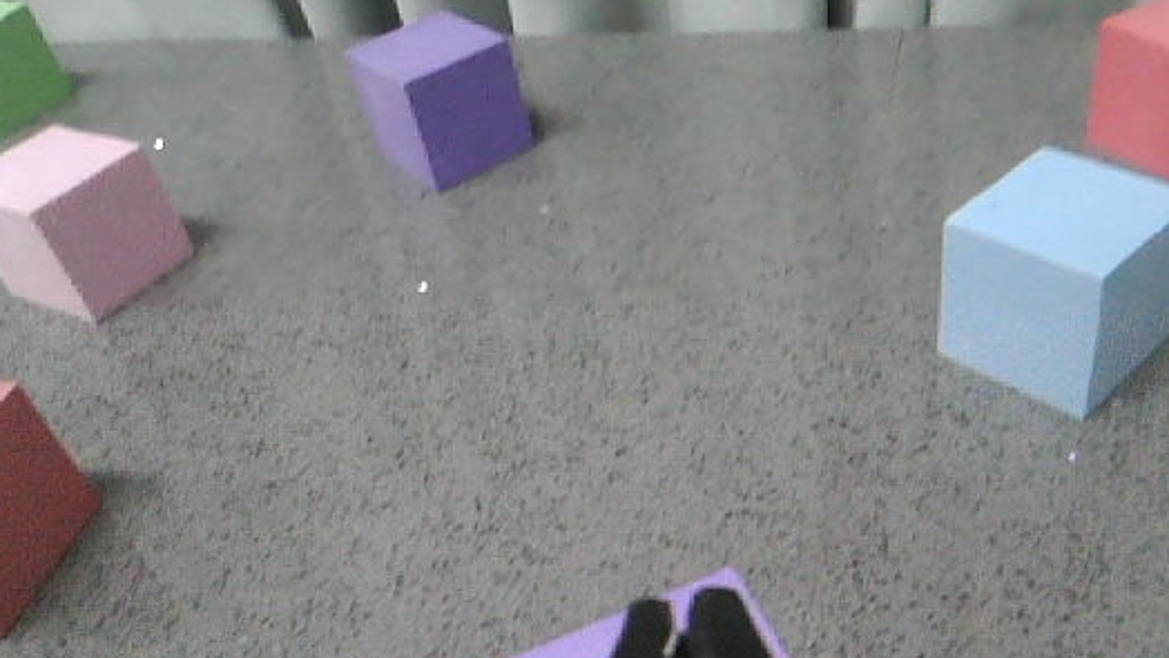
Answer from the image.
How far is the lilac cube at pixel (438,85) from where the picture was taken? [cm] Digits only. 51.8
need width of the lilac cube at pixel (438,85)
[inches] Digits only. 3.1
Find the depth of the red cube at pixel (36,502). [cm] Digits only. 37.2
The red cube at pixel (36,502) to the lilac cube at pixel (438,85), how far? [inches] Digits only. 9.9
